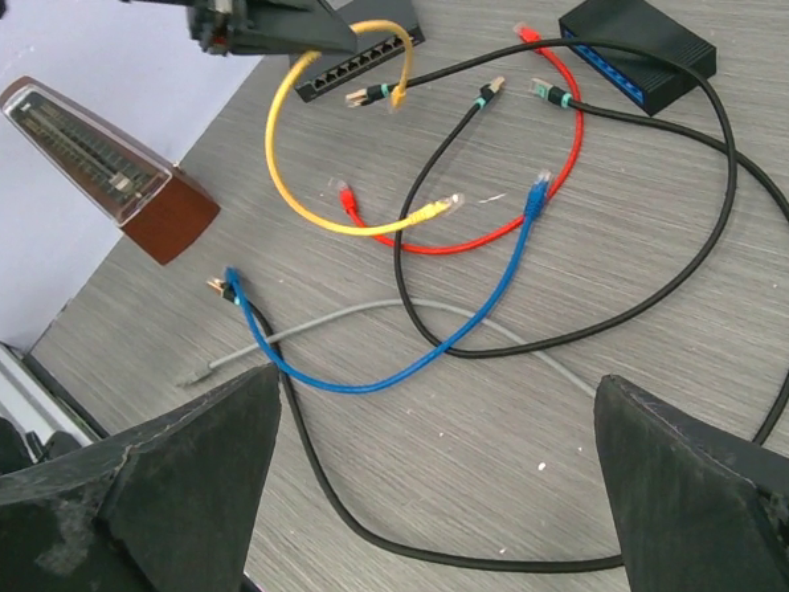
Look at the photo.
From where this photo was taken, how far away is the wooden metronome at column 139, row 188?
around 0.588m
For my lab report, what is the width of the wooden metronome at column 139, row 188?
around 0.070m
